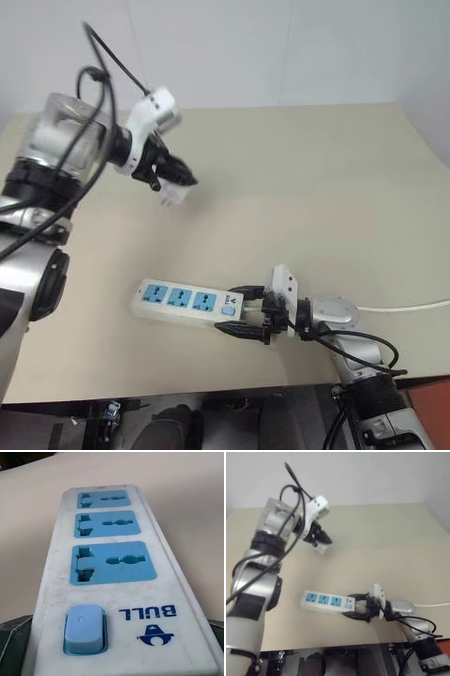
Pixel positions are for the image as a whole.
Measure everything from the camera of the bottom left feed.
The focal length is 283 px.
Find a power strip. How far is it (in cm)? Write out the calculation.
Position in the image: (115, 605)
Edge pixels: (36, 604), (207, 621)
Size in pixels = √((207 - 36)² + (621 - 604)²) = 172 px
Actual size ≈ 5.3 cm
Depth = focal length × actual size / size in pixels = 283 × 5.3 / 172 = 8.7 cm
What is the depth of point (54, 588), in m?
0.10
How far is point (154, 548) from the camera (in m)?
0.12
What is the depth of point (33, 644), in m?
0.08
